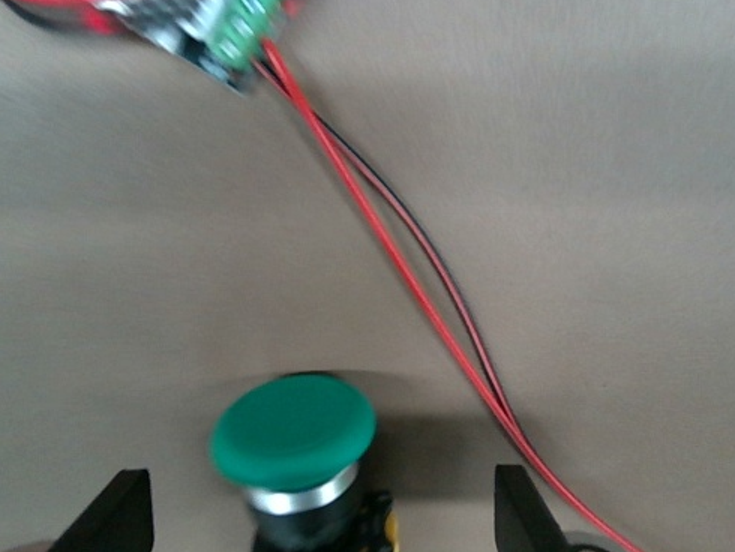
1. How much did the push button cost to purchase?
The price of the push button cannot be determined from the photo.
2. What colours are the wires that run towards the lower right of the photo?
Red and black.
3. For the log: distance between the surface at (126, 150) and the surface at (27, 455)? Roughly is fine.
0.09 m
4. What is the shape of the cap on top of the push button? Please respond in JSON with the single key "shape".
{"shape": "round"}
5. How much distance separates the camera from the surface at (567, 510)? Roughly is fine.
0.17 m
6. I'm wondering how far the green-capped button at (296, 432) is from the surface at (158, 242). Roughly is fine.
0.06 m
